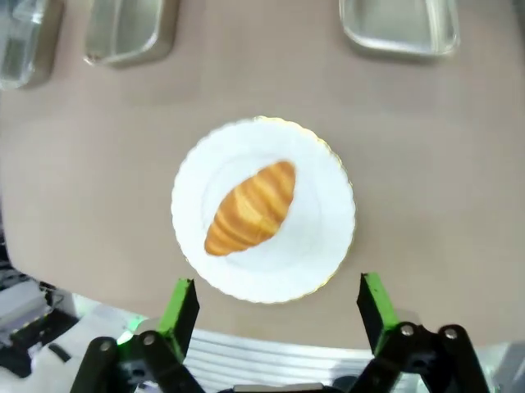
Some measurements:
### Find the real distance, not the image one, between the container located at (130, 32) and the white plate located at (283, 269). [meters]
0.399 meters

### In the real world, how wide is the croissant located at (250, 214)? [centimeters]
6.7 centimeters

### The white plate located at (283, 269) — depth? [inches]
13.8 inches

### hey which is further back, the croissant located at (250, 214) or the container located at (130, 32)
The container

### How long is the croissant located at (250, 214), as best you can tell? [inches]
5.0 inches

